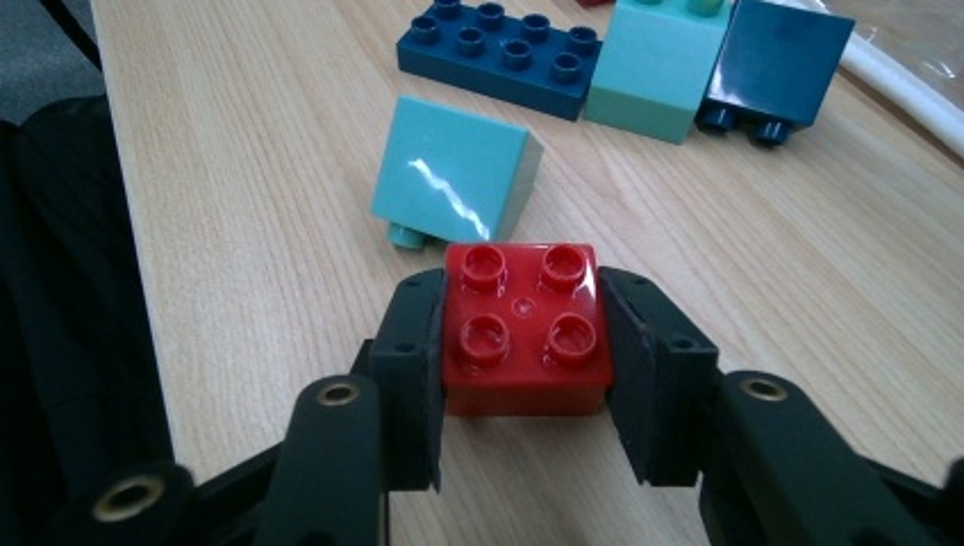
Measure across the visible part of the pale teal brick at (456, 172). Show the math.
Real size: about 2.8 cm
Endpoints: (439, 238), (472, 115)
Apparent size = sqrt((472 - 439)^2 + (238 - 115)^2) = 127 px
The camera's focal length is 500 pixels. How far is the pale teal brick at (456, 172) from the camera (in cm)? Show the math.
Depth = focal length * real size / apparent size = 500 * 2.8 / 127 = 11.0 cm
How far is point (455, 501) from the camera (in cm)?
9.6
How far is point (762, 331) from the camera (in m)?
0.118
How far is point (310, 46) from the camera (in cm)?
17.6
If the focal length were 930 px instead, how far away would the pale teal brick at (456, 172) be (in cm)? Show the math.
Depth = focal length * real size / apparent size = 930 * 2.8 / 127 = 20.5 cm
